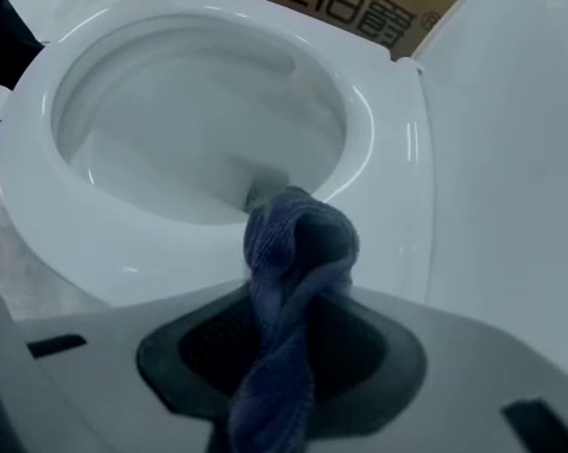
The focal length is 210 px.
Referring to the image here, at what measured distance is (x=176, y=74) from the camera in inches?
9.10

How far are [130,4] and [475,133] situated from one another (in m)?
0.401

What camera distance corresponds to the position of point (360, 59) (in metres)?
0.188

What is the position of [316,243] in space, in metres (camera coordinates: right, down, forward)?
(0.015, 0.008, 0.103)

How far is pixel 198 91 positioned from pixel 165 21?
111mm

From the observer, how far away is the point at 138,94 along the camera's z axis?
0.715ft

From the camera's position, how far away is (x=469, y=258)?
0.118 m

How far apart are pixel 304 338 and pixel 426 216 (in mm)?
126

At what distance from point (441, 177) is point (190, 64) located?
0.339 metres

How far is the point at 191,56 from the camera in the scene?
22.1 cm

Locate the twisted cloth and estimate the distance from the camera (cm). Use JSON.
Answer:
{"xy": [295, 287], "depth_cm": 10.1}

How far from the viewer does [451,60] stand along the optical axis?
14.5 centimetres

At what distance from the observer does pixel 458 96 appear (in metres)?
0.140

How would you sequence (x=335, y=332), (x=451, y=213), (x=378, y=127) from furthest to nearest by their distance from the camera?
(x=378, y=127), (x=451, y=213), (x=335, y=332)

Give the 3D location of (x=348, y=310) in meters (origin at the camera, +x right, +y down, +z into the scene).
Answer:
(0.024, 0.033, 0.081)

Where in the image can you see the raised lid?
(558, 133)

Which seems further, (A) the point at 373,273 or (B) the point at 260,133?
(B) the point at 260,133

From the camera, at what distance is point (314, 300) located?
0.101 metres

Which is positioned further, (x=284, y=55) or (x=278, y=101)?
(x=278, y=101)
